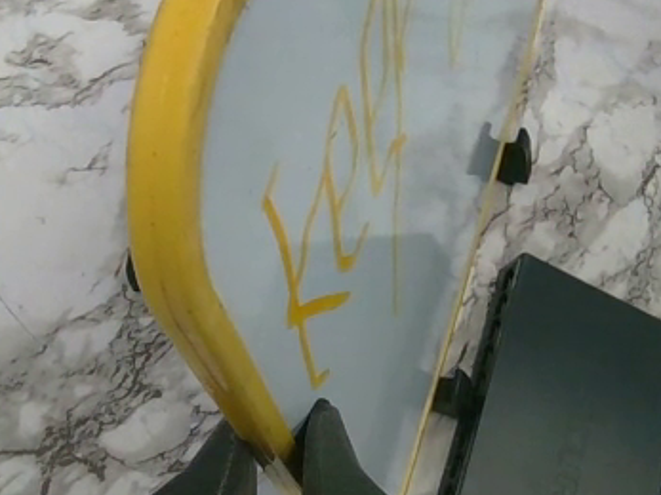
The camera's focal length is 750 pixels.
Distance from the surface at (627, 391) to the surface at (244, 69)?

329 millimetres

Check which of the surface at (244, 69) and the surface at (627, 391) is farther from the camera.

The surface at (627, 391)

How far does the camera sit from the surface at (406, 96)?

169 millimetres

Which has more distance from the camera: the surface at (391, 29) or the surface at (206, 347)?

The surface at (391, 29)

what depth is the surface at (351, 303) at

158 millimetres

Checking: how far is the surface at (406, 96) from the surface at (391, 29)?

26 millimetres

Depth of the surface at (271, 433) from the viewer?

119 millimetres

